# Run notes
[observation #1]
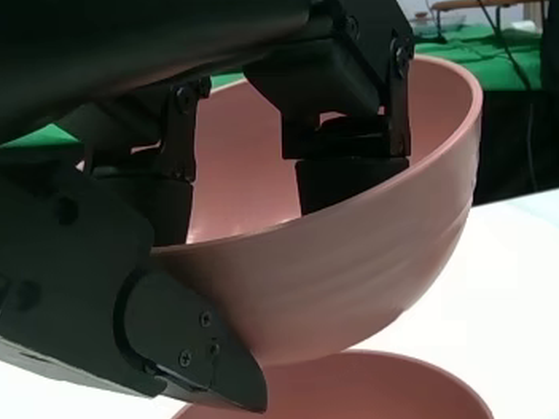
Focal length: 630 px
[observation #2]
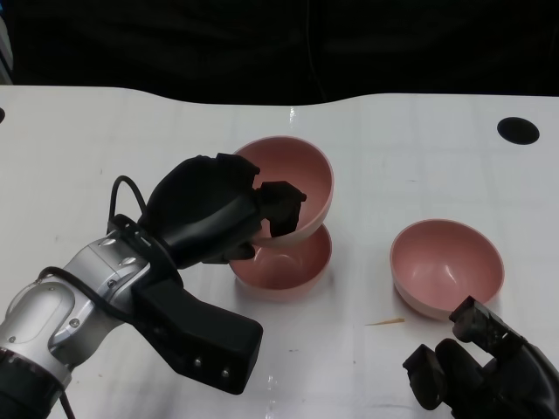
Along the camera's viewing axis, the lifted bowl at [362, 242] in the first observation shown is 125 mm out.
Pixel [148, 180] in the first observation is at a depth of 143 mm.
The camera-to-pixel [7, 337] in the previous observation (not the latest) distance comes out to 82 mm.
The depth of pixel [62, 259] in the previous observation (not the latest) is 89 mm.
